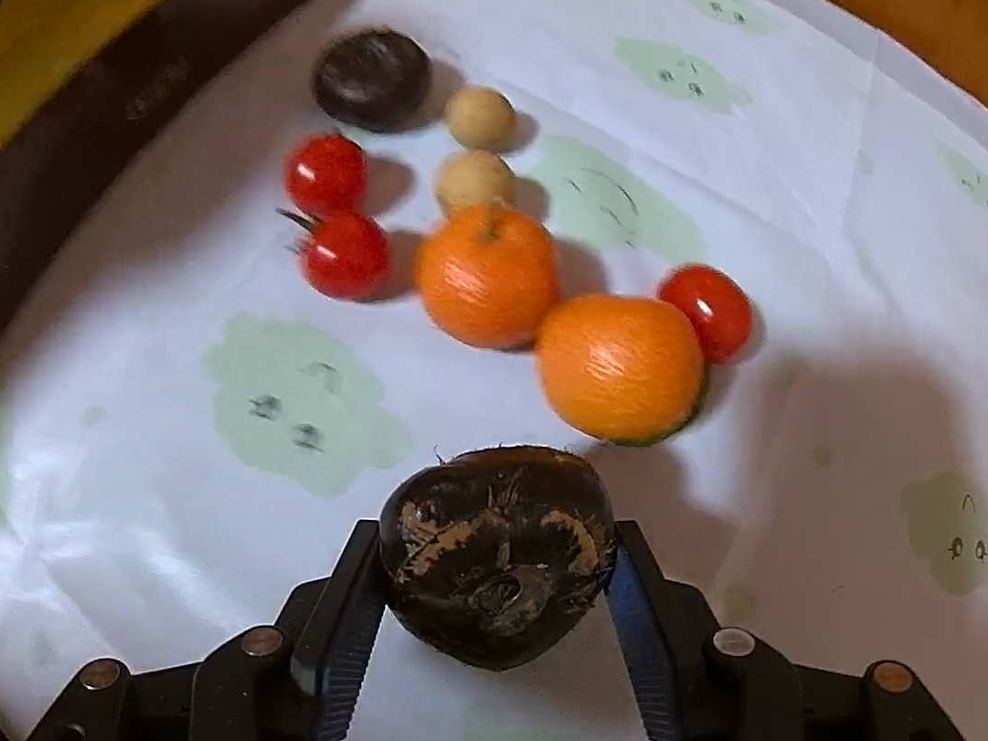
> Of two statements, 'the cherry tomato at (717,309) is left of the centre' and 'the cherry tomato at (717,309) is right of the centre', which is true, the first or the second?
[1] the second
[2] the first
1
> If a lamp at the camera lit two equally pale objects, which would get more light, the cherry tomato at (717,309) or the dark fruit at (499,544)?
[1] the dark fruit
[2] the cherry tomato
1
> If a cord tied at the lens exactly reached the dark fruit at (499,544), would it be too short for the small orange fruit at (484,271)?
[1] no
[2] yes
2
> To slide the dark fruit at (499,544) away from the cherry tomato at (717,309), which way do I push it, right or left, from the camera's view?
[1] left
[2] right
1
